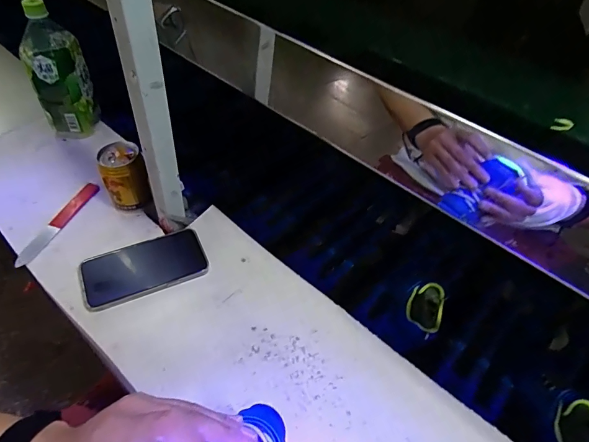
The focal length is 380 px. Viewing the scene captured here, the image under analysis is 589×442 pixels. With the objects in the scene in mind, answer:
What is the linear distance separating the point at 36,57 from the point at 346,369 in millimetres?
638

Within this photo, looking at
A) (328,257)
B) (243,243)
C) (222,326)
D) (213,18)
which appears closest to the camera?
(213,18)

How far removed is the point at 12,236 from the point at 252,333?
37.9 centimetres

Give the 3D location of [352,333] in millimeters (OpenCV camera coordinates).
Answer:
(75, 148, 498)

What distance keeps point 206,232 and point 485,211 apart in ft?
1.322

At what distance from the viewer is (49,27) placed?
59.6cm

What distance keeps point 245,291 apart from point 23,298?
3.469ft

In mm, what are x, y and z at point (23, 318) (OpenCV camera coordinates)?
(-859, 310, 1154)

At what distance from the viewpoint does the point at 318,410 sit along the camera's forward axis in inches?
16.99

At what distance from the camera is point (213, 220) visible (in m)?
0.583

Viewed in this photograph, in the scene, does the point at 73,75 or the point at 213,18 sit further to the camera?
the point at 73,75

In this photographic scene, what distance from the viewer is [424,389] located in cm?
45.7

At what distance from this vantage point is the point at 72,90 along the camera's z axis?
62.8 cm

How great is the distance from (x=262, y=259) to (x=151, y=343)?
0.190 m

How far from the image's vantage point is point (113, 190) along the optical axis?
1.778 feet

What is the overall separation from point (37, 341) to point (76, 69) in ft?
2.996

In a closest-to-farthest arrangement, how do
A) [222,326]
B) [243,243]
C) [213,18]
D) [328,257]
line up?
[213,18] < [222,326] < [243,243] < [328,257]

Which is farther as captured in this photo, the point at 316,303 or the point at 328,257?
the point at 328,257

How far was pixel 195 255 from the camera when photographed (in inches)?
21.00

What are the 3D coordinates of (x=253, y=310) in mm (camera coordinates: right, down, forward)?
(-56, 120, 503)

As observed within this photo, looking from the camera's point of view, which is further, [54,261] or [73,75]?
[73,75]

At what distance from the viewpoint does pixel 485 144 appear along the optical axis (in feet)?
1.723

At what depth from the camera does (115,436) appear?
0.247m
